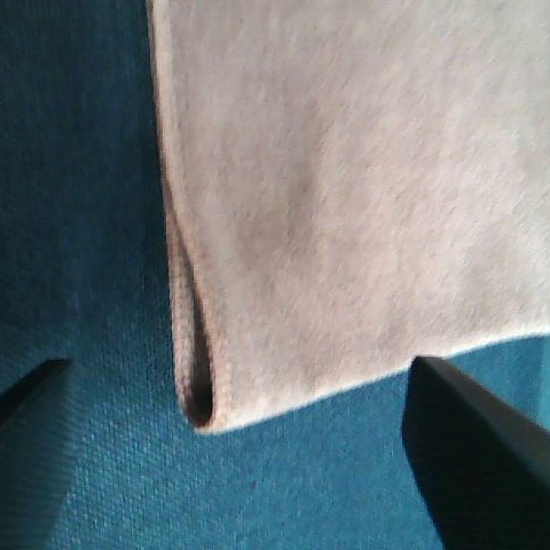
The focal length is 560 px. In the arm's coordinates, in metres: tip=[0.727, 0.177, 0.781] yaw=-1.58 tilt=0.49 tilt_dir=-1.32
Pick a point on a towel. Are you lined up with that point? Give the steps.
Towel: at (387, 169)
Spot straight below the gripper: (171, 331)
Offset right in the image ≈ 0.074 m
Offset up in the image ≈ 0.043 m
Image right, in the arm's axes = (cos(yaw), sin(yaw)) = (cos(-1.58), sin(-1.58)) = (-0.009, -1.000)
Image up, in the arm's axes = (-sin(yaw), cos(yaw)) = (1.000, -0.009)
Move = offset right × image right + offset up × image up = 0.074 × (-0.009, -1.000) + 0.043 × (1.000, -0.009) = (0.042, -0.074) m
Goal = tip + move = (0.727, 0.177) + (0.042, -0.074) = (0.769, 0.103) m
Distance to move = √(0.042² + (-0.074)²) = 0.085 m
Lined up (within 0.02 m)? 0.085 ≥ 0.02, so no
